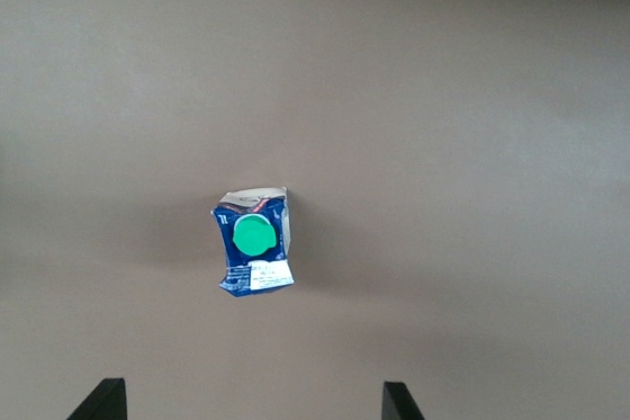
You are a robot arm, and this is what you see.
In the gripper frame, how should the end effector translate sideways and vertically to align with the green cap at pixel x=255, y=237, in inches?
0.5 left / 1.4 up
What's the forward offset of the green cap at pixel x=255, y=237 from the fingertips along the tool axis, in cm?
19.7
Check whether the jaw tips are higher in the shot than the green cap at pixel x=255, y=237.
no
